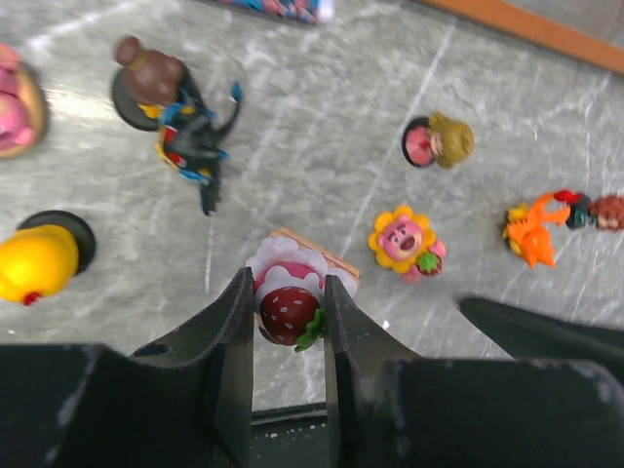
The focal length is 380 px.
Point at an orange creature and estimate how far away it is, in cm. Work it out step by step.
Position in the image: (529, 238)
Edge pixels: (525, 260), (544, 194)
Size in the image = √((544 - 525)² + (260 - 194)²) = 69 px
True size ≈ 7.1 cm
Depth = focal length · true size / size in the image = 380 · 7.1 / 69 = 39.1 cm
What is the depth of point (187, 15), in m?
0.26
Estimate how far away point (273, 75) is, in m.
0.29
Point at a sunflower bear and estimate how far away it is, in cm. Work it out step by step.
Position in the image: (404, 244)
Edge pixels: (384, 211), (424, 275)
Size in the image = √((424 - 384)² + (275 - 211)²) = 75 px
True size ≈ 6.6 cm
Depth = focal length · true size / size in the image = 380 · 6.6 / 75 = 33.4 cm
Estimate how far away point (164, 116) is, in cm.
22.4
